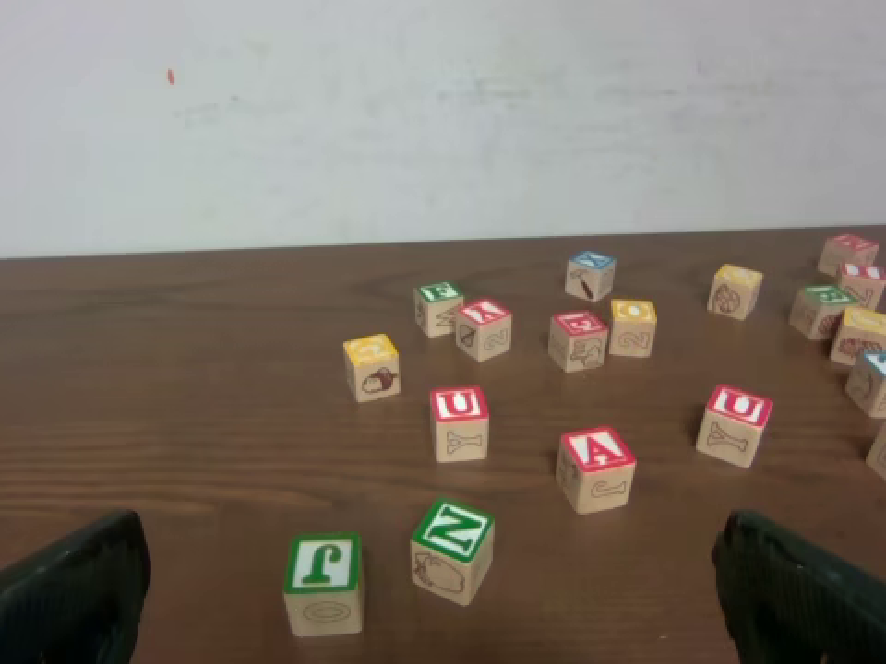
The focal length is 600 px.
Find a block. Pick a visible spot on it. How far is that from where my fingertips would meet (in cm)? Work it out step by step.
Where the fingertips would meet: at (419, 545), depth ≈ 9.5 cm
Block: at (451, 550), depth ≈ 25.7 cm
Forward = object depth - fingertip depth = 25.7 - 9.5 = 16.2 cm
Right of the fingertips ≈ 1.2 cm
Down from the fingertips ≈ 6.0 cm
Straight-line distance = √(forward² + right² + down²) = √(16.2² + 1.2² + 6.0²) = 17.3 cm
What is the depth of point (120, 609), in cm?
9.0
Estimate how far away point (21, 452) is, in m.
0.361
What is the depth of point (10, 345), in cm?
47.0
